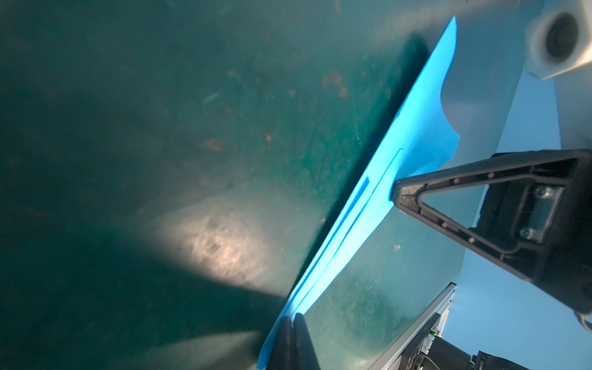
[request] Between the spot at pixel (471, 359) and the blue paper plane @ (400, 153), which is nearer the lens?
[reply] The blue paper plane @ (400, 153)
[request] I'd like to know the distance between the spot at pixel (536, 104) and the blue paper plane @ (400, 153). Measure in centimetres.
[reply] 60.4 centimetres
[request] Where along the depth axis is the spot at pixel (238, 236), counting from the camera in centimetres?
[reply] 6.8 centimetres
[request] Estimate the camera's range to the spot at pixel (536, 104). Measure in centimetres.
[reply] 48.7 centimetres
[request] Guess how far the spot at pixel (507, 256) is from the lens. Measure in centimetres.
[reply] 11.8 centimetres
